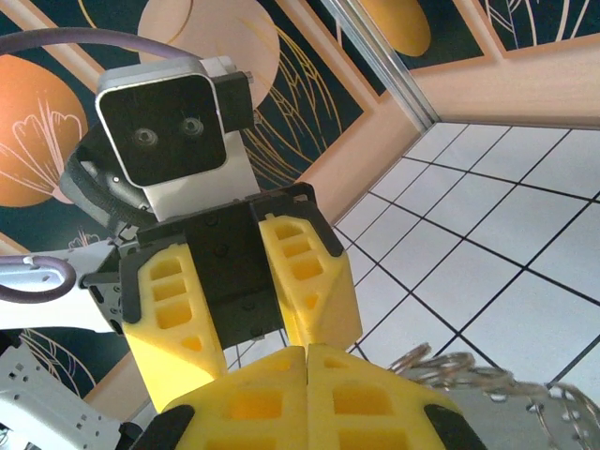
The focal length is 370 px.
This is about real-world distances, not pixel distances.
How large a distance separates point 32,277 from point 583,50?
1.947 ft

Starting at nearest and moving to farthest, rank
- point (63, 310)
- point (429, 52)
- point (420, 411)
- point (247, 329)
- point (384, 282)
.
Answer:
point (420, 411), point (247, 329), point (63, 310), point (384, 282), point (429, 52)

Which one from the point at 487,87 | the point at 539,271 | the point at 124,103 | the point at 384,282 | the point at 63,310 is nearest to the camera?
the point at 124,103

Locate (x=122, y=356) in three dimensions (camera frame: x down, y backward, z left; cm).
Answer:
(27.9, -80.1, 38.7)

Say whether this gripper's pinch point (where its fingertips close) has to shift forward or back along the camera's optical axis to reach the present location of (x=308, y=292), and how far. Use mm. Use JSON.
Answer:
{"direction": "forward", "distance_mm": 26}

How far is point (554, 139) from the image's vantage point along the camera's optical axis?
489 millimetres

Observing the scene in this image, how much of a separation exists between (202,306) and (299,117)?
0.679 m

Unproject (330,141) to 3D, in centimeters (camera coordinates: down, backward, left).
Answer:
(-18.4, -77.9, -6.5)

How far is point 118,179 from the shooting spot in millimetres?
218

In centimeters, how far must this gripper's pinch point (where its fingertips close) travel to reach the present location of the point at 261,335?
9.6

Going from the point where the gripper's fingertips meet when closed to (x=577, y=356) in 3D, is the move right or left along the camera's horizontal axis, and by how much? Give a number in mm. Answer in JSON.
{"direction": "right", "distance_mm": 229}

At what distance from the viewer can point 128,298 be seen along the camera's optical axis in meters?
0.124

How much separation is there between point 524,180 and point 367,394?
504mm

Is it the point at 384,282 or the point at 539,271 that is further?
the point at 384,282

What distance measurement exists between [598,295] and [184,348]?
0.370 meters

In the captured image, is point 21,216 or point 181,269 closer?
point 181,269

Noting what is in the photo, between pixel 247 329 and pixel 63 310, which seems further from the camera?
pixel 63 310

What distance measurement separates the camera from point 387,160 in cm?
80.2

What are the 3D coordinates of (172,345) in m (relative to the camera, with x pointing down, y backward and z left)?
(0.034, -0.108, 0.037)

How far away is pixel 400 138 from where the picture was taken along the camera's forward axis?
2.674 feet

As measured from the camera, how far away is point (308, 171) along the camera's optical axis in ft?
2.575

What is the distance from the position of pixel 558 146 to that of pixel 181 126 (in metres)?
0.507

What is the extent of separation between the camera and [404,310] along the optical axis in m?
0.477

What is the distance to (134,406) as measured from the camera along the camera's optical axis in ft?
2.777

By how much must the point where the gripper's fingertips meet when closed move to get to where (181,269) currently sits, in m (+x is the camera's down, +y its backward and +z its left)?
(-0.019, -0.047, 0.047)

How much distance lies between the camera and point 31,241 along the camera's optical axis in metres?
0.693
